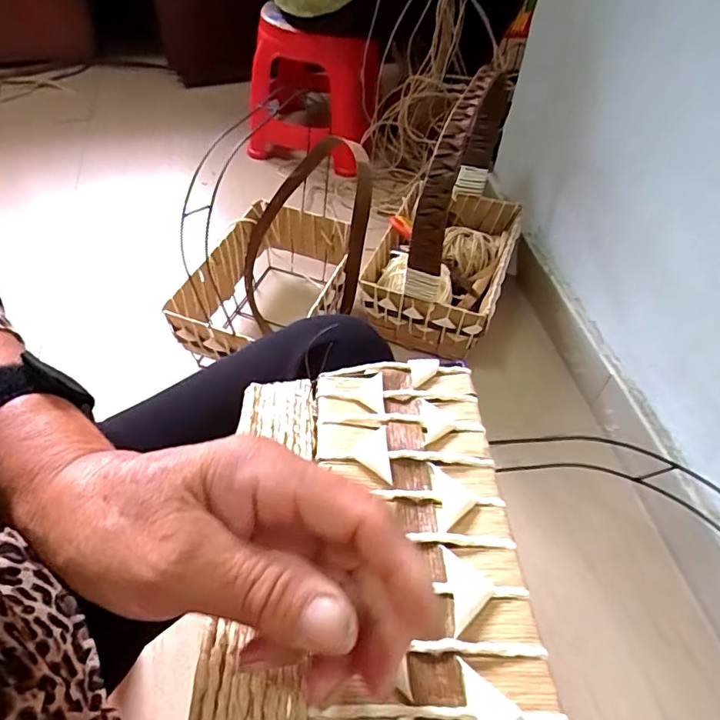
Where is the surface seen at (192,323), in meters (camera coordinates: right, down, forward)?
(-0.263, -0.057, 0.833)

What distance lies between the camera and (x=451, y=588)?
9.49 inches

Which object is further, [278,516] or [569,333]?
[569,333]

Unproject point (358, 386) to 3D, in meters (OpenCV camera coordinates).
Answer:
(-0.001, 0.018, 0.351)

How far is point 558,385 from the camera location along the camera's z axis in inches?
39.39

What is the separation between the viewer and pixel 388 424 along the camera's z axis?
12.50 inches

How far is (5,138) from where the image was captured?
5.420 ft

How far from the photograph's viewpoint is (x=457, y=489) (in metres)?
0.284

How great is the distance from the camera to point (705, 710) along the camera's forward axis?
0.665 m

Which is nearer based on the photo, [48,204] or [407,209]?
[407,209]

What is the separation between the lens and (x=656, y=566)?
0.778 metres

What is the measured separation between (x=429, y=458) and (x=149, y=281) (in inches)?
66.41

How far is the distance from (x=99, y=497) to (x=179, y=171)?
157.9 centimetres

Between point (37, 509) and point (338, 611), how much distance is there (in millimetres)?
111

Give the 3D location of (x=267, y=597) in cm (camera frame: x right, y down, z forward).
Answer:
(-2.8, 7.2, 16.0)

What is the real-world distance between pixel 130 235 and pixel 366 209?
115.1 centimetres

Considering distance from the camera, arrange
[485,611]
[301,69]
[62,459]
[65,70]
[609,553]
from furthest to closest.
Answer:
[65,70] > [301,69] > [609,553] > [485,611] > [62,459]

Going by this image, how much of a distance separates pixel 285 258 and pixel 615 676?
2.939 feet

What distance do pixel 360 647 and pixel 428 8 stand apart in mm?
1341

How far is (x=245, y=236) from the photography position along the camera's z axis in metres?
1.021

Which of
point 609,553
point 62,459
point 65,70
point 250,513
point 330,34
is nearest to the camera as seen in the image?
point 250,513

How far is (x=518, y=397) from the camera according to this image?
39.73 inches

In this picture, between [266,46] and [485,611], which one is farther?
[266,46]
